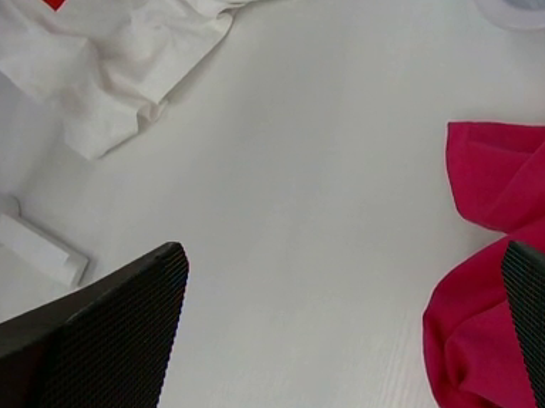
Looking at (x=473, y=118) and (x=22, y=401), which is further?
(x=473, y=118)

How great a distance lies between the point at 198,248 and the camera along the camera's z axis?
0.500m

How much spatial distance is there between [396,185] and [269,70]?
0.176 metres

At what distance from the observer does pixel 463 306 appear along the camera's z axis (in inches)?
11.83

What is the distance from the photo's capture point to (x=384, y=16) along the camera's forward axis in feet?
1.474

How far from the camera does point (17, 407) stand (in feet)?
0.267

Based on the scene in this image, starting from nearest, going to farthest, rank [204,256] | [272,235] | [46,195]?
[272,235] → [204,256] → [46,195]

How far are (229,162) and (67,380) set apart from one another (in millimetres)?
416

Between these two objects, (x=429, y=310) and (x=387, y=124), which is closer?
(x=429, y=310)

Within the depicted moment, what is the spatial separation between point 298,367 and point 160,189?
22.5cm

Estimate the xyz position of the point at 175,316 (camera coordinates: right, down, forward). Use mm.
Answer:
(-24, 28, 147)

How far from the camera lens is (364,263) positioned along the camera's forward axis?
0.403 metres

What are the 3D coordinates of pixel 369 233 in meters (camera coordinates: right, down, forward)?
(0.072, 0.022, 0.407)

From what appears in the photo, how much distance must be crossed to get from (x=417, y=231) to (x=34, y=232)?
41.0 centimetres

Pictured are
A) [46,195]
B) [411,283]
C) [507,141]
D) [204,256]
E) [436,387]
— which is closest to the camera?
[436,387]

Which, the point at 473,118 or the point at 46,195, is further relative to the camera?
the point at 46,195

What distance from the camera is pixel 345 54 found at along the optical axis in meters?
0.463

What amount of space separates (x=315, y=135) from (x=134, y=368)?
35.6cm

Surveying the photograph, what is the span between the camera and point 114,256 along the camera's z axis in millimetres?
559

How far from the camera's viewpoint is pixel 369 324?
0.389 meters

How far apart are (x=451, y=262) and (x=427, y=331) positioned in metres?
0.077

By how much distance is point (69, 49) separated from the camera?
655 millimetres

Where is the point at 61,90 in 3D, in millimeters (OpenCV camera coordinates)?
(-232, -127, 647)
